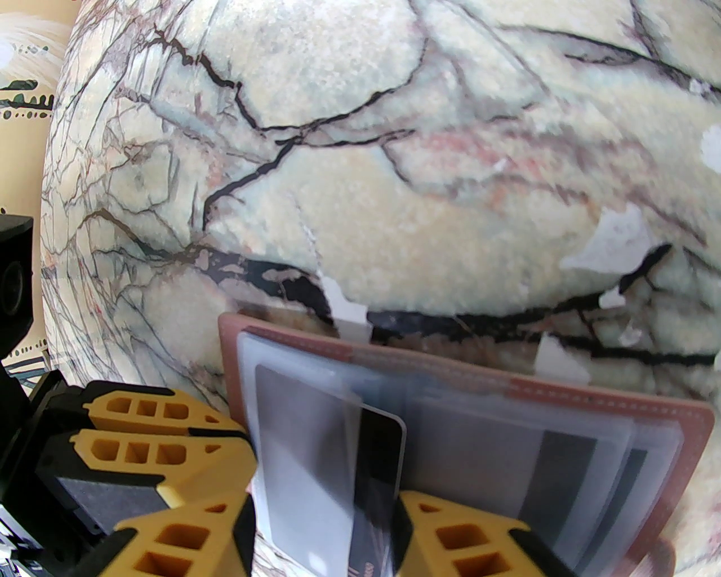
<question>how much further does the gripper need to advance to be level with the dark credit card at (380, 451)
Roughly is fine.</question>
<answer>roughly 0.01 m</answer>
